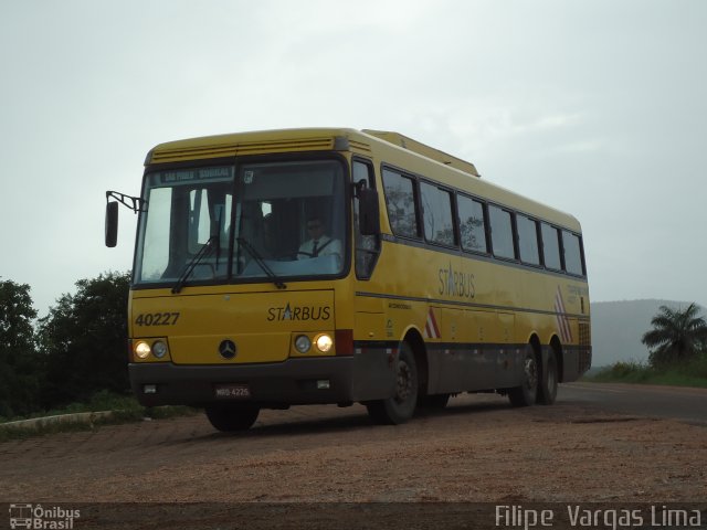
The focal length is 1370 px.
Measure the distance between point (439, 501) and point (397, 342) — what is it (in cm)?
860

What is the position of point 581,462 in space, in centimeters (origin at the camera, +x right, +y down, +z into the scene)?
(172, 149, 1031)

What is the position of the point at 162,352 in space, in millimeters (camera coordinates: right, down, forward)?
(-2168, 999, 15547)

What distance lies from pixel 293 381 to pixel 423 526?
7.86 m

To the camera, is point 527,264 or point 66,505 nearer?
point 66,505

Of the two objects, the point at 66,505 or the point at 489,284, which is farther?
the point at 489,284

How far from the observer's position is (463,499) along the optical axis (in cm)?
816

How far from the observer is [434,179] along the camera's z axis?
62.0 ft

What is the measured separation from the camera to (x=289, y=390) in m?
15.0

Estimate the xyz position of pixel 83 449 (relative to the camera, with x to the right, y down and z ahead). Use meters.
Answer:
(-3.03, 2.07, 15.31)

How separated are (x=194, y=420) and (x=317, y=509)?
43.7 feet

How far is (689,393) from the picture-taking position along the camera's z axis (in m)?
31.4

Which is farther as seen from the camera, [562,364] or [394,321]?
[562,364]

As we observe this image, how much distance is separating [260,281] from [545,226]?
1105 centimetres

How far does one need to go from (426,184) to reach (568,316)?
28.3ft

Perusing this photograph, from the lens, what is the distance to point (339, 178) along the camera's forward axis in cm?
1544

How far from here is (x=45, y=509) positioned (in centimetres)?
866

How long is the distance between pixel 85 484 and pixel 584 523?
4693mm

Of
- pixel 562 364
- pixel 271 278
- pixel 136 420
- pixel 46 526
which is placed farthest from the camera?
pixel 562 364

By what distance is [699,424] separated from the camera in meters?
16.6

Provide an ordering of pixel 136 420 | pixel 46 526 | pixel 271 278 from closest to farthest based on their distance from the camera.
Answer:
pixel 46 526 < pixel 271 278 < pixel 136 420

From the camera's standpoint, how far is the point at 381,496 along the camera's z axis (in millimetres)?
8492

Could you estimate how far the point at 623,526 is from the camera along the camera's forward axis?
6.97 meters
